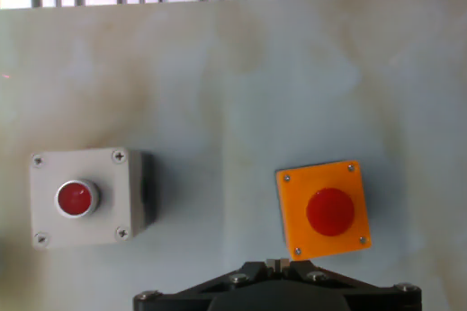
depth to the orange box = 0.31 meters.
the orange box width across = 0.07 meters.
